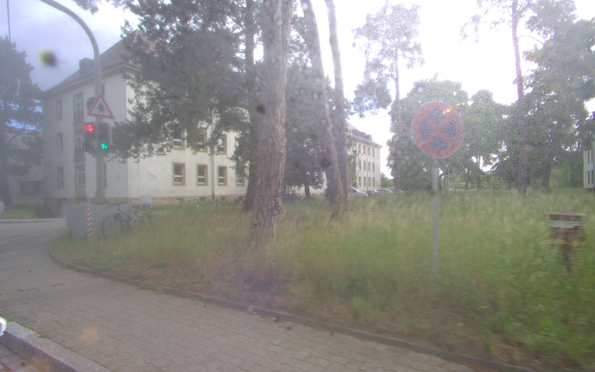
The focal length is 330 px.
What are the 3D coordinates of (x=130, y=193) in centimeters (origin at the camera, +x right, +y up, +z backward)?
(-1450, -61, -2883)

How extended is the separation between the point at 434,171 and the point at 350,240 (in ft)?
146

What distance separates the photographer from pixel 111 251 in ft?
22.8

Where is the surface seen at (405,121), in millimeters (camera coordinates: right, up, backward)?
(15848, 9083, -48652)

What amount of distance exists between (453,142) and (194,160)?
33632 millimetres

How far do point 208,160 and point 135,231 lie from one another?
91.0 ft

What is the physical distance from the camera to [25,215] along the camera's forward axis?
2102 cm

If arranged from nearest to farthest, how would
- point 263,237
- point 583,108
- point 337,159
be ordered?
point 263,237, point 337,159, point 583,108

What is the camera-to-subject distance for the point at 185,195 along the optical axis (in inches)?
1324

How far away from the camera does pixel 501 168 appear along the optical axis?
37375mm

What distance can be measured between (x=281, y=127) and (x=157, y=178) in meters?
27.9

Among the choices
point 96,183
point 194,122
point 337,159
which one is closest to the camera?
point 194,122

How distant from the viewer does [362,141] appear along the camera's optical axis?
7327 cm

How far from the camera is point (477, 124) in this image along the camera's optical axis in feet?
136

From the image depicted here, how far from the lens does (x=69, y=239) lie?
9.41 meters

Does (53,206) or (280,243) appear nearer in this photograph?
(280,243)

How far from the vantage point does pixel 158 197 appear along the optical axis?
31.0 meters

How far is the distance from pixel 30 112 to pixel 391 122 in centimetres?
4662

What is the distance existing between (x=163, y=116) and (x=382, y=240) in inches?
544

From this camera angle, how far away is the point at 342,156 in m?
11.8

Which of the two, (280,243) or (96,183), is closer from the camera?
(280,243)

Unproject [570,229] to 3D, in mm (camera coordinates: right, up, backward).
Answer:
(3219, -494, -3873)
